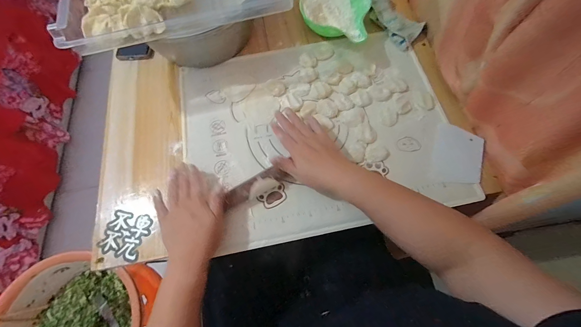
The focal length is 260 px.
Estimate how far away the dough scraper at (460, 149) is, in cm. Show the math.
Endpoints: (456, 125), (456, 183)
Real size: about 10.4 cm
Apparent size = 183 - 125 = 58 px
Distance = focal length * real size / apparent size = 260 * 10.4 / 58 = 46.6 cm
